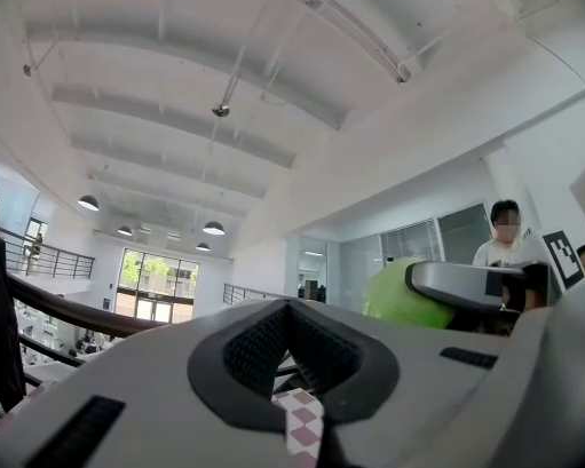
Depth reading at pixel (294, 97)?
(A) 4.5 m (B) 2.1 m
(B)
Depth reading at pixel (230, 135)?
(A) 3.0 m (B) 1.7 m
(A)
Depth reading at pixel (171, 157)?
(A) 7.6 m (B) 0.7 m (C) 1.6 m (D) 3.5 m
(D)
